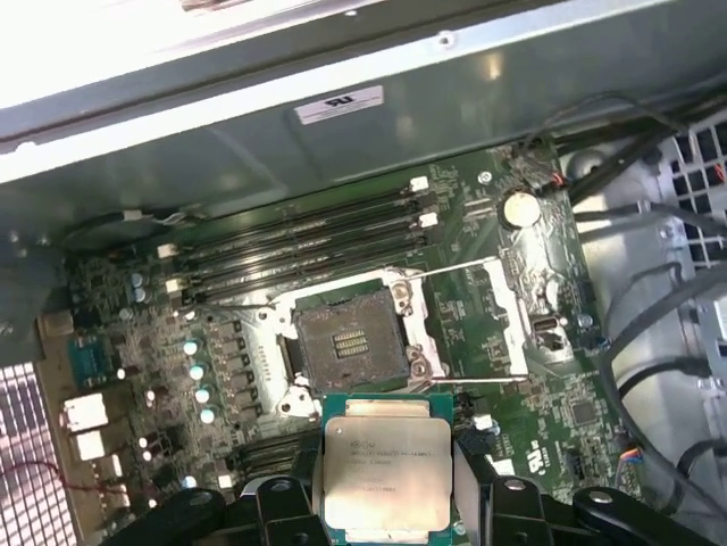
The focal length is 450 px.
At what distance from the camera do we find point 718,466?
0.895 feet

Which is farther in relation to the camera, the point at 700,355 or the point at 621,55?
the point at 700,355

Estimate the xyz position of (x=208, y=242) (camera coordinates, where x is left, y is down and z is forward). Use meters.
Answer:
(0.092, -0.022, 0.270)

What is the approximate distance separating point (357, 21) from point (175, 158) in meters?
0.087

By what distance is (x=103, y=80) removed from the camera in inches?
4.63

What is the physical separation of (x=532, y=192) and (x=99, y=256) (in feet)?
0.862

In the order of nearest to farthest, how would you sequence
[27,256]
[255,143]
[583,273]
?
[255,143] → [27,256] → [583,273]

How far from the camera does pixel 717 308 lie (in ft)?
0.582

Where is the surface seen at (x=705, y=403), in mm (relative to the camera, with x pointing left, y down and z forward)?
(-211, 76, 272)

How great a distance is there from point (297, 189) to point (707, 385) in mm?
273

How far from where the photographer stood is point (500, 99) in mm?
188

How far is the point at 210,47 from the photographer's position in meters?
0.116

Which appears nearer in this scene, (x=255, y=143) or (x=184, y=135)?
(x=184, y=135)

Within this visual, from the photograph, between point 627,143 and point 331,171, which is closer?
point 331,171

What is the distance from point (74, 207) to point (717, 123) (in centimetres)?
30.5

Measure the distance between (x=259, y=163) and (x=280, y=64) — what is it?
0.083m

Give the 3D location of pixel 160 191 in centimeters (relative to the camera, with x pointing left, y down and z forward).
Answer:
(9.1, -4.0, 20.4)

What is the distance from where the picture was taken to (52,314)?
0.252 metres

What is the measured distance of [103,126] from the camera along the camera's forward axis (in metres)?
0.120

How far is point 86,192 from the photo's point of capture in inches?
7.01

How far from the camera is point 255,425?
271 mm

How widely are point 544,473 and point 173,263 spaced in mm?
248

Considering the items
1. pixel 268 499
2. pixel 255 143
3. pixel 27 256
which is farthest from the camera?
pixel 27 256
